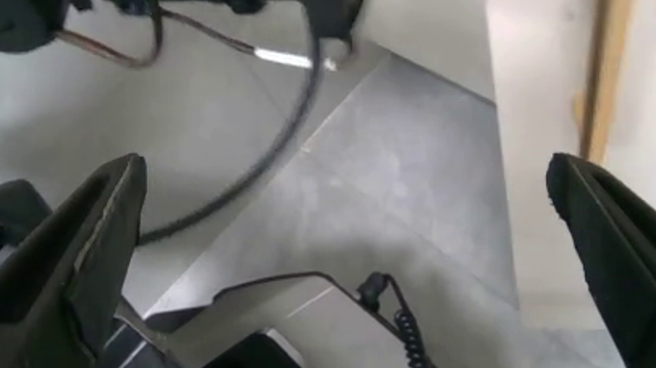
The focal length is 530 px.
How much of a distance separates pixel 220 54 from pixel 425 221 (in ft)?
1.407

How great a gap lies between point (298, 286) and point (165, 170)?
0.982ft

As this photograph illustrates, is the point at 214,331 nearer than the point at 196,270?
Yes

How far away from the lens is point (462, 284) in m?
0.824

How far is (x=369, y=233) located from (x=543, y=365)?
1.098ft

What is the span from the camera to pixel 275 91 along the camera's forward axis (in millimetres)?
906

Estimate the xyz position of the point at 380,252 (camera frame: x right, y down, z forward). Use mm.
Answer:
(88, 116, 895)

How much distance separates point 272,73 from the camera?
88.7cm

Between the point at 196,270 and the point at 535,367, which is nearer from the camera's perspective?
the point at 535,367

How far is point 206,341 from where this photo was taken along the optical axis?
2.324ft

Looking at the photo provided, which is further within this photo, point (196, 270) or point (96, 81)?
point (196, 270)

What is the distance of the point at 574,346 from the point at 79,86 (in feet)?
2.453

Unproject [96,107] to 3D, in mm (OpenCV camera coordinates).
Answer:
(-317, -105, 709)

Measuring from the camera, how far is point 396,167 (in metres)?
0.945

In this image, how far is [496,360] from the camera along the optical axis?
76.2cm

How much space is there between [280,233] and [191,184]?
18.8cm

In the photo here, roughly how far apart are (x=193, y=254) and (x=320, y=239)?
9.99 inches

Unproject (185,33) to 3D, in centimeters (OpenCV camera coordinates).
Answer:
(-20.2, -21.4, 73.7)

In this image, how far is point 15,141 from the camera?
66.3 cm

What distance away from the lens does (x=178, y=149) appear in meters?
0.846

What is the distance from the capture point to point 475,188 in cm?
87.9
